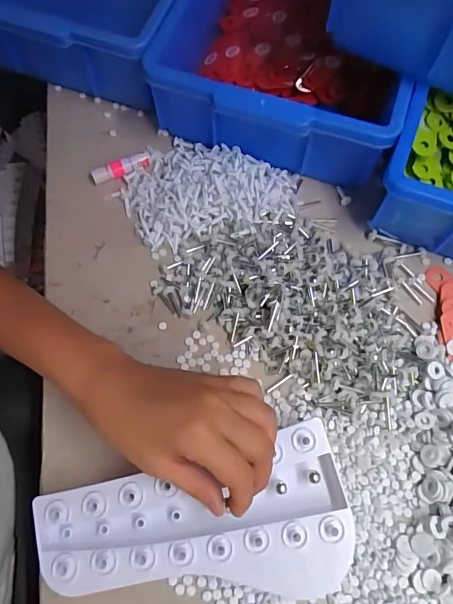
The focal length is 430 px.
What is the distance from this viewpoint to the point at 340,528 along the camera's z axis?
0.320 metres

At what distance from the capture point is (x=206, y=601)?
334mm

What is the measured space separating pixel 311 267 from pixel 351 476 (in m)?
0.186

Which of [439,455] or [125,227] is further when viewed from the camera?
[125,227]

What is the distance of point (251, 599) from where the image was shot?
334 mm

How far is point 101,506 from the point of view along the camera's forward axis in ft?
1.061

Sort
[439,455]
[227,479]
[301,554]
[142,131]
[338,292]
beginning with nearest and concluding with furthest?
[227,479]
[301,554]
[439,455]
[338,292]
[142,131]

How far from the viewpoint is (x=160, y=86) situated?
1.323 feet

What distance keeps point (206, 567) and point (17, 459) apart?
21.9 centimetres

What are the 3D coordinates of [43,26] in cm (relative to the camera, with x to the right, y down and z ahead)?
(-17.4, -26.2, 41.0)

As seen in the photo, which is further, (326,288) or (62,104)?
(62,104)

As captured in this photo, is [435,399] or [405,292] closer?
[435,399]

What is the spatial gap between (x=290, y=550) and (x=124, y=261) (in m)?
0.293

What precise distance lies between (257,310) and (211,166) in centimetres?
16.1

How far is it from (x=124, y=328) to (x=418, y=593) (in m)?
0.326

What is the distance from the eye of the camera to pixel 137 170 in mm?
465

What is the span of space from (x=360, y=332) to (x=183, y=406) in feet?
0.627

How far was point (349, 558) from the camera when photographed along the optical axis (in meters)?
0.314

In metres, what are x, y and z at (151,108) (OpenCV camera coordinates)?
(-0.086, -0.221, 0.493)

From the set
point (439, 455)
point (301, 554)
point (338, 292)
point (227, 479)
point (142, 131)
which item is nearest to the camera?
point (227, 479)

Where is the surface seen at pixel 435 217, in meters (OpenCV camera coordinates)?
(0.184, -0.075, 0.381)

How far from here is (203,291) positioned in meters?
0.420

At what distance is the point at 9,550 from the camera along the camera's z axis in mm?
377
